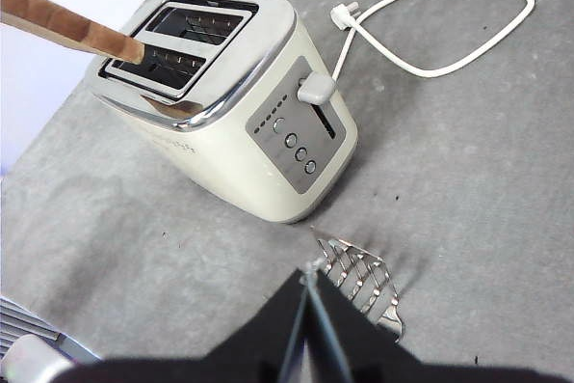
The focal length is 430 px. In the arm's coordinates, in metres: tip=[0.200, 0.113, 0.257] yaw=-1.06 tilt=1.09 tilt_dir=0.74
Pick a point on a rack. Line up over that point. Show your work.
Rack: pixel (361, 275)
Spot straight below the gripper: below the picture
Offset right in the picture: about -0.058 m
Offset up in the picture: about 0.130 m
Picture right, in the arm's axes = (cos(yaw), sin(yaw)) = (cos(-1.06), sin(-1.06)) = (0.489, -0.872)
Picture up, in the arm's axes = (-sin(yaw), cos(yaw)) = (0.872, 0.489)
Move = offset right * picture right + offset up * picture up = -0.058 * (0.489, -0.872) + 0.130 * (0.872, 0.489) = (0.085, 0.114) m
Goal = tip + move = (0.200, 0.113) + (0.085, 0.114) = (0.285, 0.227) m
Distance to move = sqrt(0.085^2 + 0.114^2) = 0.142 m
Lined up before the move (within 0.02 m)? 0.142 >= 0.02, so no
